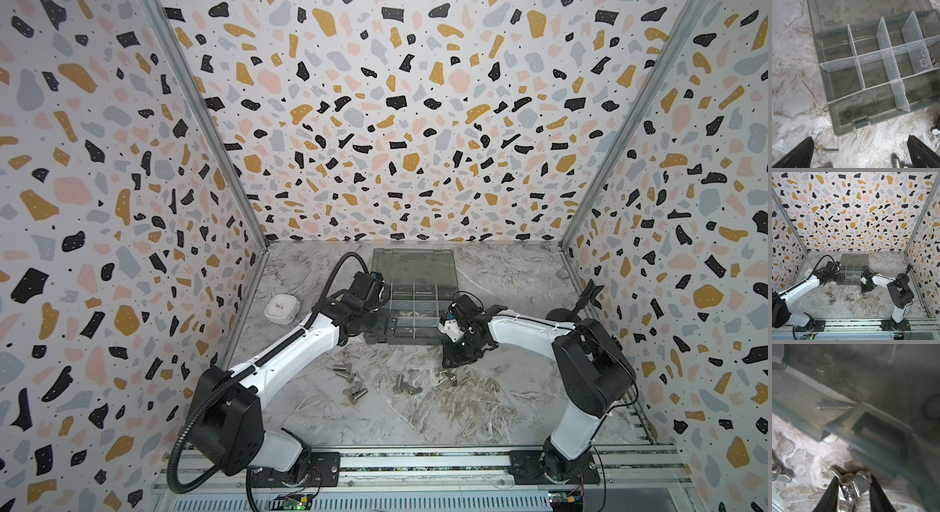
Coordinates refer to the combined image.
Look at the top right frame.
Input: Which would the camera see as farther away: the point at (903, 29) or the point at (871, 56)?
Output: the point at (903, 29)
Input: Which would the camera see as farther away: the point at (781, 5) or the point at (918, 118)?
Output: the point at (781, 5)
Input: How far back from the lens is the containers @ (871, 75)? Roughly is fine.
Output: 0.25 m
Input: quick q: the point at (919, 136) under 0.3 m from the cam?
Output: yep
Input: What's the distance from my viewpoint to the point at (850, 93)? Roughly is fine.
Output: 0.24 m
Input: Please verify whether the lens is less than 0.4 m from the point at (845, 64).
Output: yep
